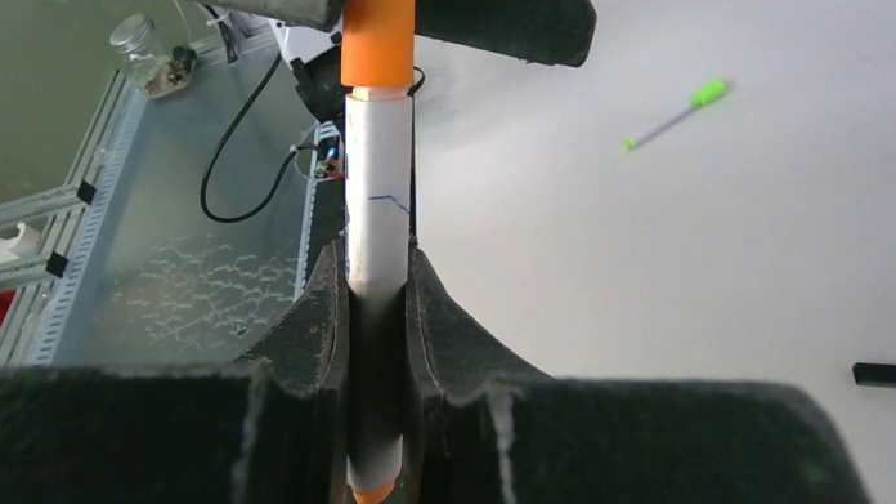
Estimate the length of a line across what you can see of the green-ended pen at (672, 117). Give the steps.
True size ≈ 10.9 cm
Edge pixels: (626, 149), (724, 83)
Apparent size = √((724 − 626)² + (149 − 83)²) = 118 px
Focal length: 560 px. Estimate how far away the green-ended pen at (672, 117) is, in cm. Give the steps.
Distance = focal length × true size ÷ apparent size = 560 × 10.9 ÷ 118 = 51.7 cm
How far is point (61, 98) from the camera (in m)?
1.62
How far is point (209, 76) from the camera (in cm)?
89.0
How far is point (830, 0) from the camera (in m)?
0.53
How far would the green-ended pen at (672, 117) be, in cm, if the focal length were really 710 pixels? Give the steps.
Distance = focal length × true size ÷ apparent size = 710 × 10.9 ÷ 118 = 65.6 cm
